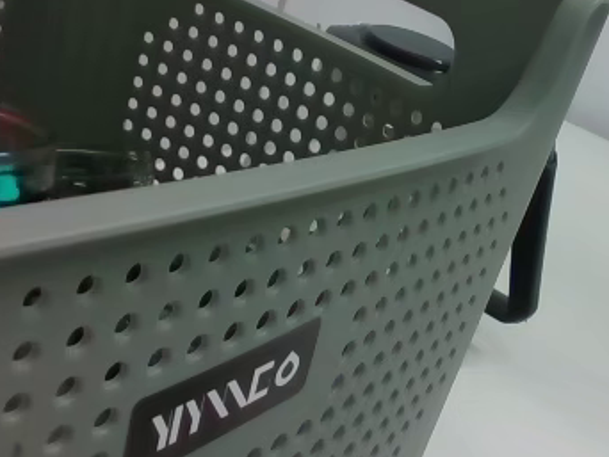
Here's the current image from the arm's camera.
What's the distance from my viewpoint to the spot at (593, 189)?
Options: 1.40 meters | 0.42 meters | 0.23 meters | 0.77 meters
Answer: 0.77 meters
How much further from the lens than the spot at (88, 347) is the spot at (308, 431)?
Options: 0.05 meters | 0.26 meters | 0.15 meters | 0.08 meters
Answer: 0.08 meters
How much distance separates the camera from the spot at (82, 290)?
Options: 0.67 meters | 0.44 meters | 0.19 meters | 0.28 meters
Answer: 0.19 meters
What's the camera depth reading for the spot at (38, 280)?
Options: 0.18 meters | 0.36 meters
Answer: 0.18 meters
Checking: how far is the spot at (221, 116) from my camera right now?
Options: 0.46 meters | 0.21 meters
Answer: 0.46 meters
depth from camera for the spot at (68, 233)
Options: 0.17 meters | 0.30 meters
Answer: 0.17 meters
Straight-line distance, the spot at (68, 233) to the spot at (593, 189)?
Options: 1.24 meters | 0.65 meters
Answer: 0.65 meters
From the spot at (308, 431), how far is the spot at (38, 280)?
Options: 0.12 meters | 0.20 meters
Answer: 0.12 meters
